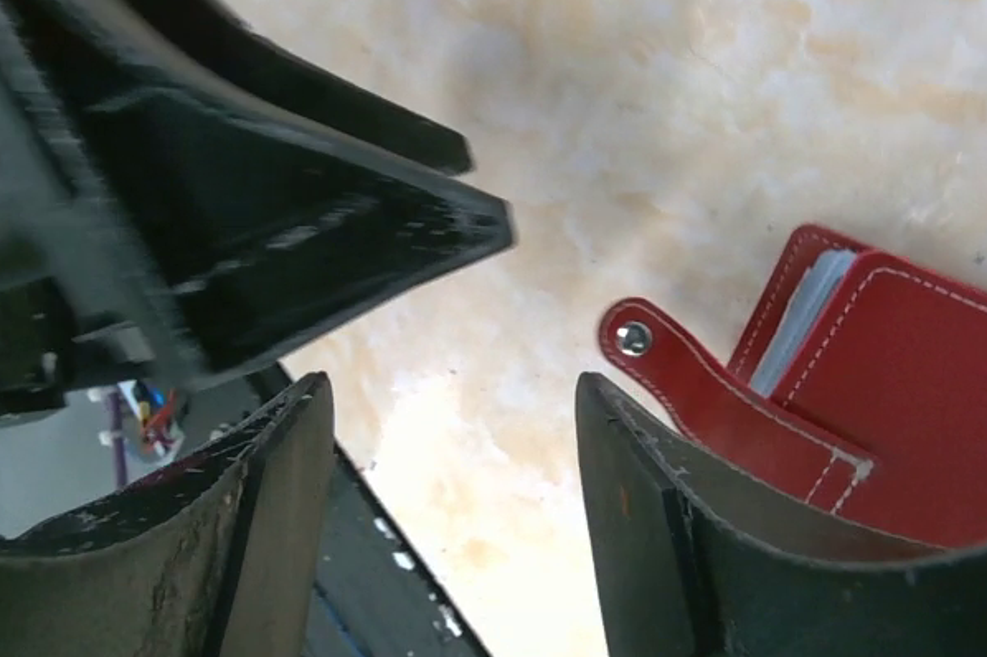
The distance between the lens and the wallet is 152 millimetres.
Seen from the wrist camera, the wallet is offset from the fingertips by 98 millimetres right.
